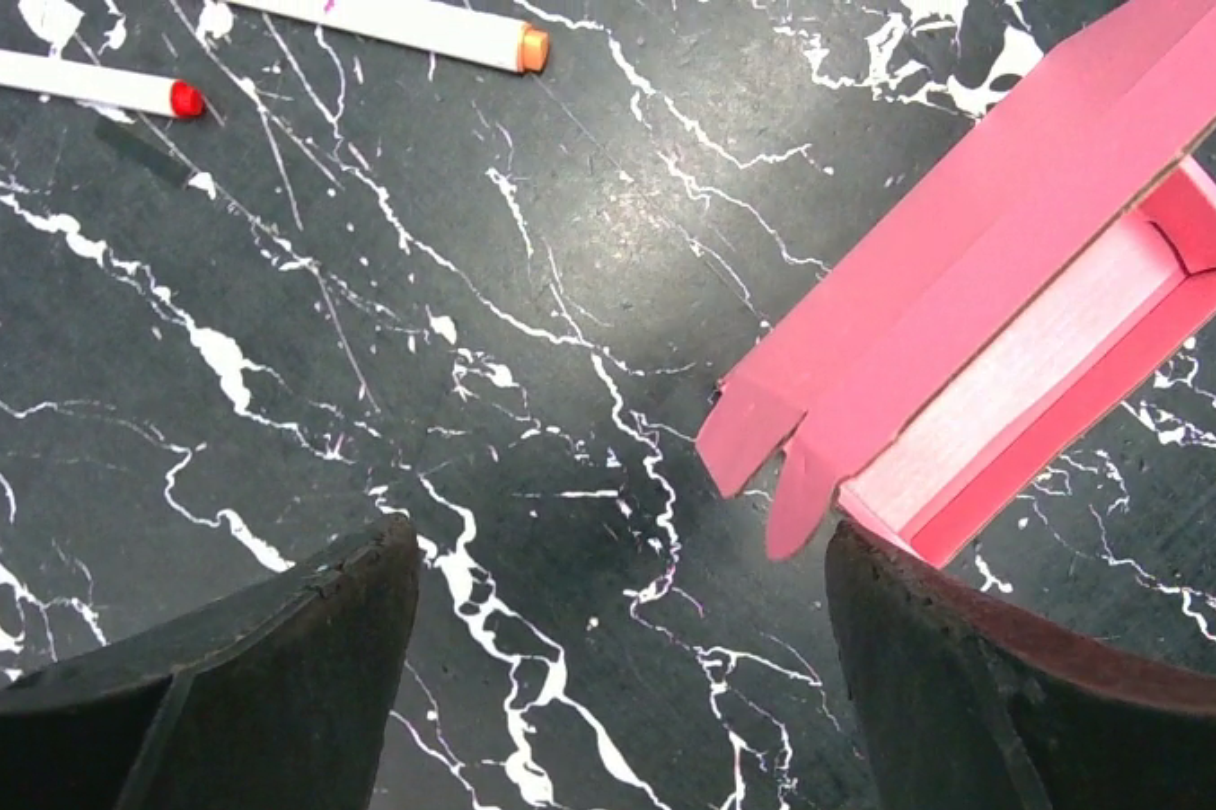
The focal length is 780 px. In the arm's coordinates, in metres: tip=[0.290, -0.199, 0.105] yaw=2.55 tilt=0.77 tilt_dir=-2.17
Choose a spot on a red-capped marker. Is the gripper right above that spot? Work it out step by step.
Red-capped marker: at (47, 76)
Spot straight below the gripper: (623, 464)
Offset right in the picture ≈ -0.162 m
Offset up in the picture ≈ 0.113 m
Picture right, in the arm's axes = (cos(yaw), sin(yaw)) = (cos(2.55), sin(2.55)) = (-0.830, 0.558)
Picture up, in the arm's axes = (-sin(yaw), cos(yaw)) = (-0.558, -0.830)
Move = offset right · picture right + offset up · picture up = -0.162 · (-0.830, 0.558) + 0.113 · (-0.558, -0.830) = (0.071, -0.184) m
Goal = tip + move = (0.290, -0.199) + (0.071, -0.184) = (0.361, -0.383) m
Length of the move = √(0.071² + (-0.184)²) = 0.197 m
Lined up (within 0.02 m)? 0.197 ≥ 0.02, so no
